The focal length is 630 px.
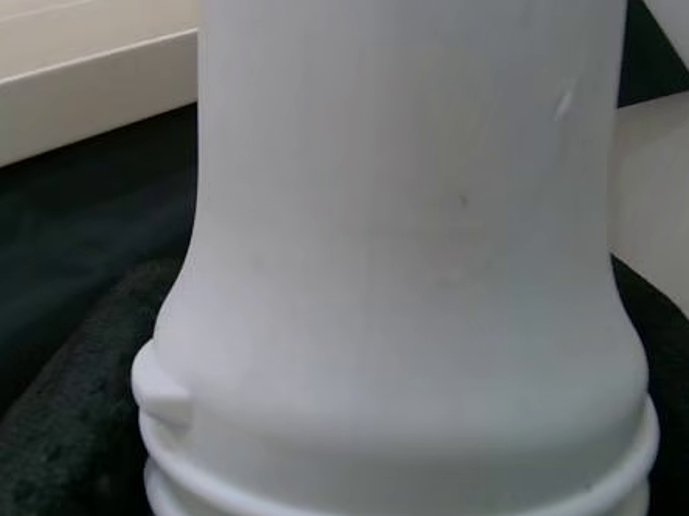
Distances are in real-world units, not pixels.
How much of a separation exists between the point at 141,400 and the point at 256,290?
16 millimetres

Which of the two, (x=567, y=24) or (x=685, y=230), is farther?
(x=685, y=230)

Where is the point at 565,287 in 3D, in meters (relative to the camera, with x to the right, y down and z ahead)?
(0.022, 0.003, 0.062)

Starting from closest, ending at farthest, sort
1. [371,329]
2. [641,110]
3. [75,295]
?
[371,329], [75,295], [641,110]

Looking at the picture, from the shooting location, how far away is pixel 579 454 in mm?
59

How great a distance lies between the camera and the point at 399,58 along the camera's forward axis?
2.28 inches

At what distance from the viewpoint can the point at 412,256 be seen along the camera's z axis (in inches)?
2.27

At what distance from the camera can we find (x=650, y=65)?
1.445 feet

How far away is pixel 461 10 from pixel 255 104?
0.02m

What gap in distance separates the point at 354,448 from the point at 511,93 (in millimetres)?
36

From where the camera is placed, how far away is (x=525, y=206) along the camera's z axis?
6.0cm

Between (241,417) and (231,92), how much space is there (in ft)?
0.10

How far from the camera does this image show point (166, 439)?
6.1cm

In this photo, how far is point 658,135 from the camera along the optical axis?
478 millimetres

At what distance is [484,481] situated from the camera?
0.06 m

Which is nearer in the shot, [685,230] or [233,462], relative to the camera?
[233,462]

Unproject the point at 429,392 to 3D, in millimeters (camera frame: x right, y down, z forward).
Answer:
(8, 12, 56)

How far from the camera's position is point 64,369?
65mm

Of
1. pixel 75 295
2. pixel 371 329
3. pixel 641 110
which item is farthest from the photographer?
pixel 641 110

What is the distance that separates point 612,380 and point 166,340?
0.146 ft

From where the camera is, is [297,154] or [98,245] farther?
[98,245]

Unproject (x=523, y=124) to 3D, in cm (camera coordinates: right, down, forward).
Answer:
(1.7, -1.3, 6.0)
